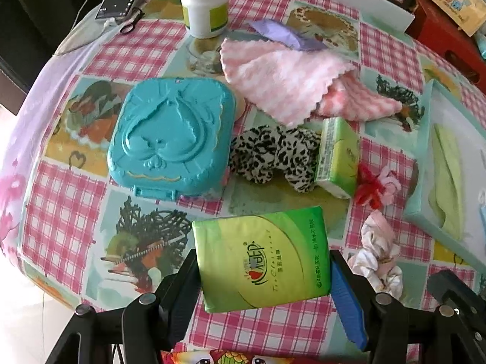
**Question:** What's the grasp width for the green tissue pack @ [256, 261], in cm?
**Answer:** 6.1 cm, roughly.

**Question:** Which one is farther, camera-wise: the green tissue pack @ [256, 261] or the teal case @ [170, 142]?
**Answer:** That would be the teal case.

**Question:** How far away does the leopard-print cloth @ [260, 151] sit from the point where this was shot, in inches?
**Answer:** I'd estimate 7.3 in.

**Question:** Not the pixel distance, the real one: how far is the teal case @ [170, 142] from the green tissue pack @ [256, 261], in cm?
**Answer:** 8.1 cm

